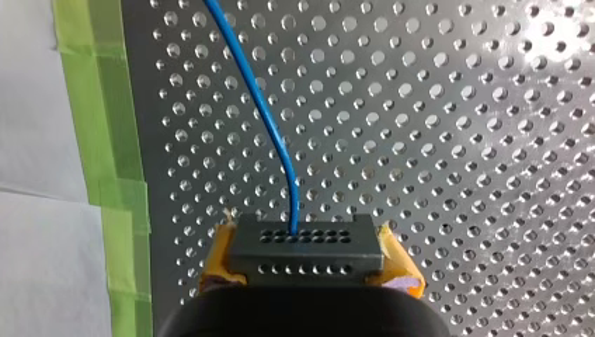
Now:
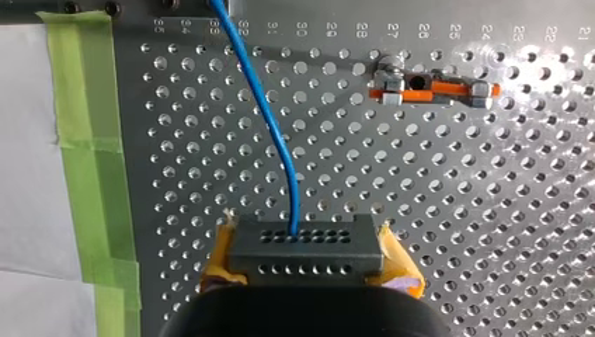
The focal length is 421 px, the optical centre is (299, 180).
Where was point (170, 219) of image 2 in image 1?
[179, 135]
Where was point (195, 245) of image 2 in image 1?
[207, 163]
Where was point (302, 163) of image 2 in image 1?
[323, 69]
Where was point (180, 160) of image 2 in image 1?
[189, 68]
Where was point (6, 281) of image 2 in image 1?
[8, 203]
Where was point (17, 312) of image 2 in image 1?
[21, 237]
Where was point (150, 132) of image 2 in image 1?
[156, 34]
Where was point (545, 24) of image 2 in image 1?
out of view
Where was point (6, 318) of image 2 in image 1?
[10, 243]
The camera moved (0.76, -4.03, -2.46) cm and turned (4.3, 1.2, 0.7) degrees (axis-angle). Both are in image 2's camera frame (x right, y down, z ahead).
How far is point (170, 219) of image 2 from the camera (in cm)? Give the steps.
Match in image 1: (179, 135)
Lens distortion: small
With the camera's turn undone = (179, 135) rotated by (-4.3, -1.2, -0.7) degrees = (170, 168)
Shift in y = 168 - 219 = -51 px
Pixels from centre = 168 - 180 = -12 px
Depth = (focal length * move down - pixels from centre * move ahead) / shift = (421 * (-4.03) - (-12) * (-2.46)) / (-51) = (-1696.63 - 29.52) / (-51) = -1726.15 / (-51) = 33.8 cm
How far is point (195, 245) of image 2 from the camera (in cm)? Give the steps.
Match in image 1: (207, 163)
Lens distortion: small
With the camera's turn undone = (207, 163) rotated by (-4.3, -1.2, -0.7) degrees = (198, 196)
Shift in y = 196 - 245 = -49 px
Pixels from centre = 196 - 180 = 16 px
Depth = (focal length * move down - pixels from centre * move ahead) / shift = (421 * (-4.03) - 16 * (-2.46)) / (-49) = (-1696.63 - (-39.36)) / (-49) = -1657.27 / (-49) = 33.8 cm
